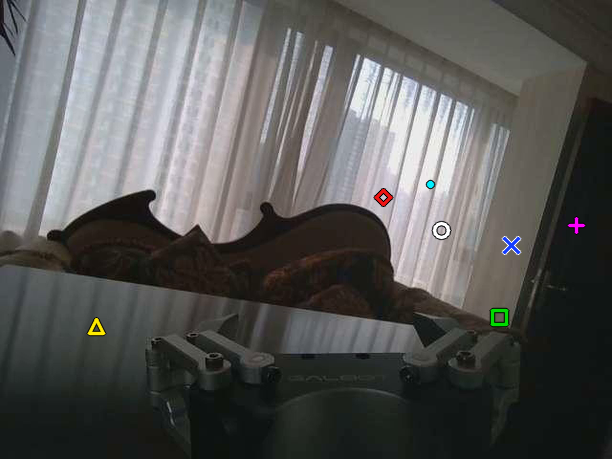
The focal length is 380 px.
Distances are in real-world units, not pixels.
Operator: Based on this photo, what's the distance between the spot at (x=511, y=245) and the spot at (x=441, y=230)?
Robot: 76 centimeters
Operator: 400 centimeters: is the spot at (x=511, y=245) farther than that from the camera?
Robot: nope
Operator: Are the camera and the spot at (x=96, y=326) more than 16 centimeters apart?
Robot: yep
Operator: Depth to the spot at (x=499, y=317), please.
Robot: 234 centimeters
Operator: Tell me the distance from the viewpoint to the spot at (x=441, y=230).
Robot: 310 centimeters
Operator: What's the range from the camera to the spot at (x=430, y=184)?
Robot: 299 centimeters
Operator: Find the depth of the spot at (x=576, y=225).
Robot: 213 centimeters
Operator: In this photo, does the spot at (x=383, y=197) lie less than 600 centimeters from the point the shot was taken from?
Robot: yep
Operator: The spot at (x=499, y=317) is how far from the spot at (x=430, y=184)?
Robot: 115 centimeters
